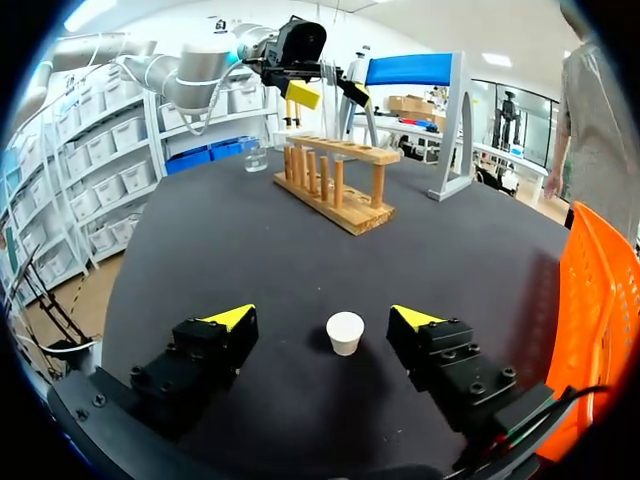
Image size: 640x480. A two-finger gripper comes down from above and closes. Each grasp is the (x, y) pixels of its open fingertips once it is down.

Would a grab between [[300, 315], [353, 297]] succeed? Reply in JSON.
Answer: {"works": false, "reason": "misses"}

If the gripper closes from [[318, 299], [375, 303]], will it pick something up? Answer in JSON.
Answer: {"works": false, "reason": "misses"}

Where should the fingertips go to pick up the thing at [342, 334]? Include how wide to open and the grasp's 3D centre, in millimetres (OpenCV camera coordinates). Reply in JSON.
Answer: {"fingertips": [[311, 339], [377, 339]], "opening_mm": 41, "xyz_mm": [13, 67, 120]}

